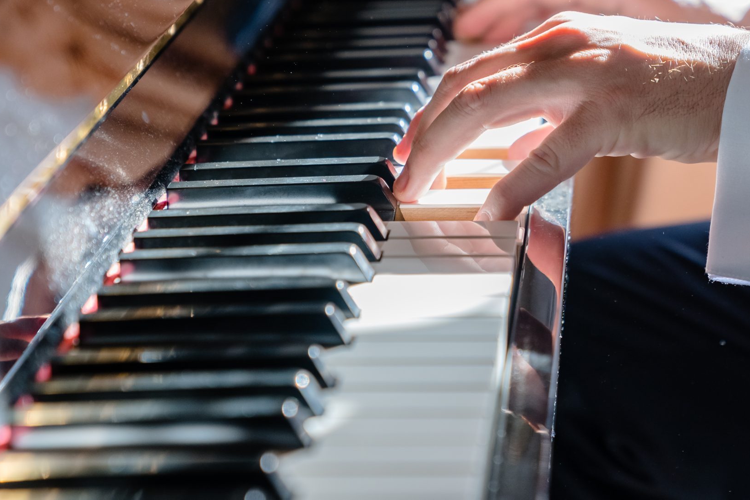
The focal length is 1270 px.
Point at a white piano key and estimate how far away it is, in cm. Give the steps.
Location: (397, 431)
Endpoints: (304, 429), (489, 433)
Size in pixels = √((489 - 304)² + (433 - 429)²) = 185 px
Physical size ≈ 5.3 cm
Depth = focal length · physical size / size in pixels = 1270 · 5.3 / 185 = 36.4 cm
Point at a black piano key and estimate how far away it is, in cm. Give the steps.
Location: (157, 426)
Endpoints: (14, 433), (309, 414)
Size in pixels = √((309 - 14)² + (433 - 414)²) = 296 px
Physical size ≈ 8.6 cm
Depth = focal length · physical size / size in pixels = 1270 · 8.6 / 296 = 36.9 cm
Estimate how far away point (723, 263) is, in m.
0.463
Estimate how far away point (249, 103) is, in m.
0.518
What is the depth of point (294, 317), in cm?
39.6
